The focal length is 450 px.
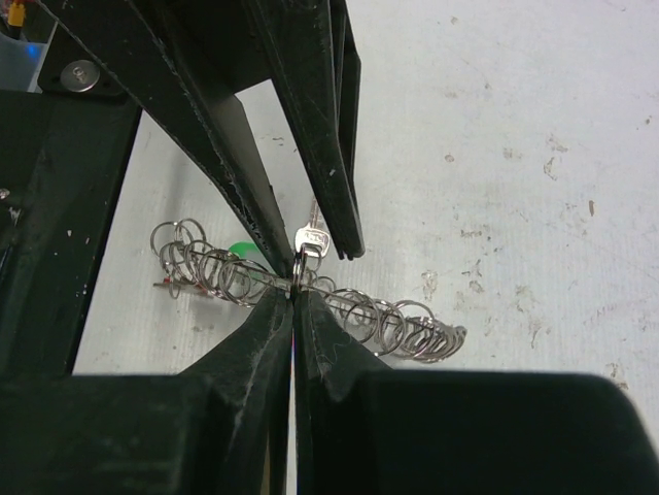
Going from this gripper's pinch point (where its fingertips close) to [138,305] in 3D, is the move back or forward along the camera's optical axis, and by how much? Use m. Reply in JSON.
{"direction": "forward", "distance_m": 0.141}

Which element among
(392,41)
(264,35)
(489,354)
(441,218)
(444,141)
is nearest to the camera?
(264,35)

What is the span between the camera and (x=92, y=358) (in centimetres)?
27.7

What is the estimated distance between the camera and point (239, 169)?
0.426ft

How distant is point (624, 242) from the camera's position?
33.4 cm

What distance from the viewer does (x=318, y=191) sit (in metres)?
0.131

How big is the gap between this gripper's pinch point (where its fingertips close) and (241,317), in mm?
154

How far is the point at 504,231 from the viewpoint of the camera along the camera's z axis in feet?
1.080

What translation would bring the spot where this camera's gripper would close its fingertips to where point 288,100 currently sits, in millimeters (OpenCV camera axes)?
(2, -57, -31)

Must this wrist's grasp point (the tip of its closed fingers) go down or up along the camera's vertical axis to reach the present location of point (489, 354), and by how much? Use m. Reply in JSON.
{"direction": "down", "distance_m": 0.052}

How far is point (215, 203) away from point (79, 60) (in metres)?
0.167

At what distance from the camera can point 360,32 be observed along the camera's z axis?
37.9cm

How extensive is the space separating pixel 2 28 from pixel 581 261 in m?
0.488

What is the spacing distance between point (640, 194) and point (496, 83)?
13.8 cm

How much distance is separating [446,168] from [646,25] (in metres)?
0.241

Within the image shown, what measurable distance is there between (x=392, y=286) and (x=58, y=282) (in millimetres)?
227

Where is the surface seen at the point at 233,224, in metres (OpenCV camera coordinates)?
(-0.069, -0.016, 0.314)

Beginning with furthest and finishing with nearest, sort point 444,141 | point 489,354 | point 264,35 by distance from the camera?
point 444,141 → point 489,354 → point 264,35

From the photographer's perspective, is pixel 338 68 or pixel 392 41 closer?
pixel 338 68

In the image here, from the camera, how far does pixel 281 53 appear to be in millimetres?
111

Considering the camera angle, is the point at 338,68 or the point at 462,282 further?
the point at 462,282

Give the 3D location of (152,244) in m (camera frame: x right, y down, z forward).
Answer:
(-0.123, -0.002, 0.304)

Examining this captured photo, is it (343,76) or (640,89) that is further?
(640,89)

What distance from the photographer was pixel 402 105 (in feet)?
1.172

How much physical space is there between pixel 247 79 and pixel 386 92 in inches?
8.76

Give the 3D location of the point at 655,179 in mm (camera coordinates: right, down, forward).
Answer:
(248, -52, 354)

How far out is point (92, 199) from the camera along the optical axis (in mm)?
311
